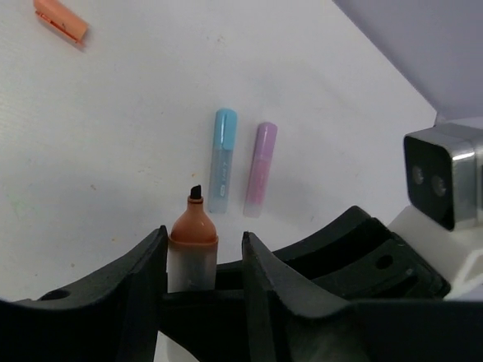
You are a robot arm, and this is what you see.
Input: To start with the rightmost of the two items in the image, which should the arm pick up, the orange cap located at column 50, row 11 or the blue pen located at column 225, row 122? Format: JSON
Output: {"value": "the blue pen"}
Input: If the camera's view of one object were obstructed by the other after lining them up, which would be doing the obstructing, the orange cap located at column 50, row 11 or the pink pen located at column 266, row 135? Format: JSON
Output: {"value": "the orange cap"}
Input: After rotating this photo by 180 degrees, is the orange cap located at column 50, row 11 to the left or right of the pink pen located at column 266, row 135? Format: JSON
Output: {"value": "right"}
